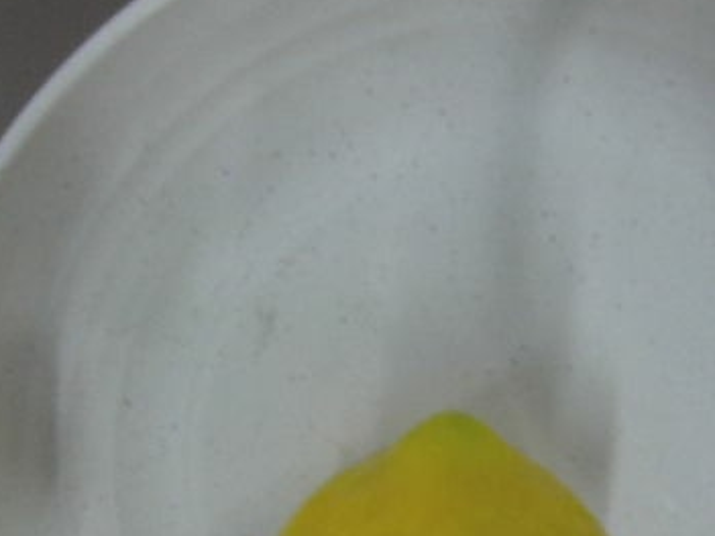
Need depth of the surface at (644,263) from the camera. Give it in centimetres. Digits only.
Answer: 16.5
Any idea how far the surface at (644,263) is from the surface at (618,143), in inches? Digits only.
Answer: 0.9
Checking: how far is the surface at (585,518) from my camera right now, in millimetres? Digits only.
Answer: 140
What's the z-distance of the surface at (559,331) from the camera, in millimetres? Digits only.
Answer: 167
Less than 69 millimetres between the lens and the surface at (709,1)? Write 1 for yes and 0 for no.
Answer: 0
